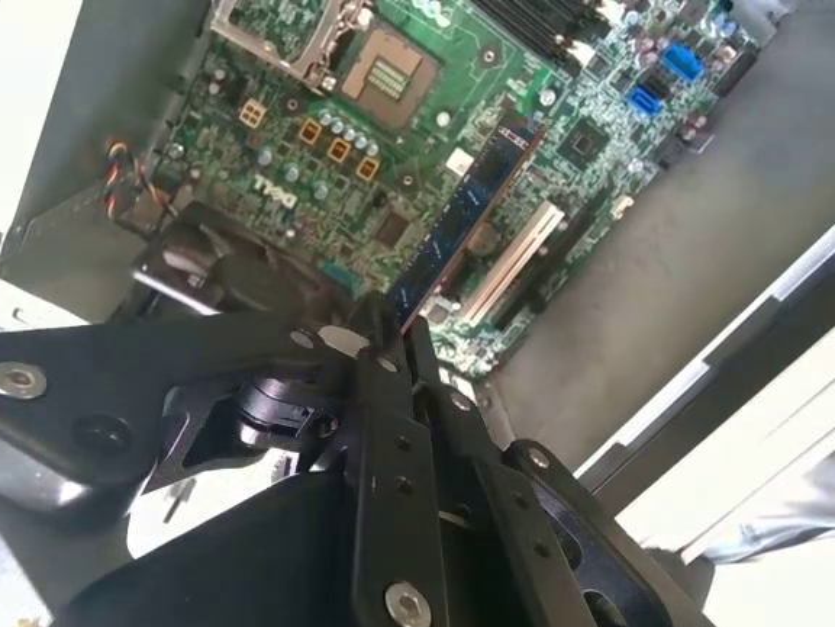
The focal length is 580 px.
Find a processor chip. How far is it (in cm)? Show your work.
Location: (389, 80)
Opposite edges: (357, 58), (423, 98)
Apparent span = √((423 - 357)² + (98 - 58)²) = 77 px
Physical span ≈ 4.0 cm
Distance = focal length × physical span / apparent span = 580 × 4.0 / 77 = 30.1 cm
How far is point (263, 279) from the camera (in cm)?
25.9
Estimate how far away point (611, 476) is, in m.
0.236
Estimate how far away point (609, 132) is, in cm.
31.7
